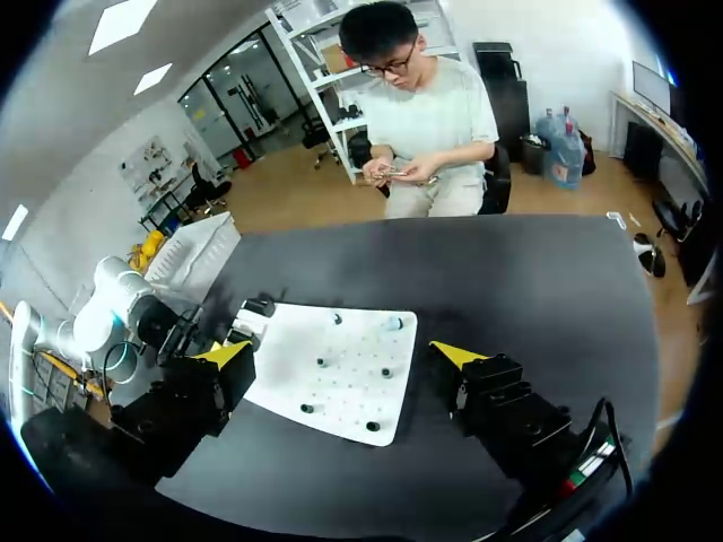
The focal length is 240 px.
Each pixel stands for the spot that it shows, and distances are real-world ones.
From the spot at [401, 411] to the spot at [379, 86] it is 87.8 cm.
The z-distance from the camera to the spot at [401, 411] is 20.9 cm.
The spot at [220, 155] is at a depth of 423.3 cm.
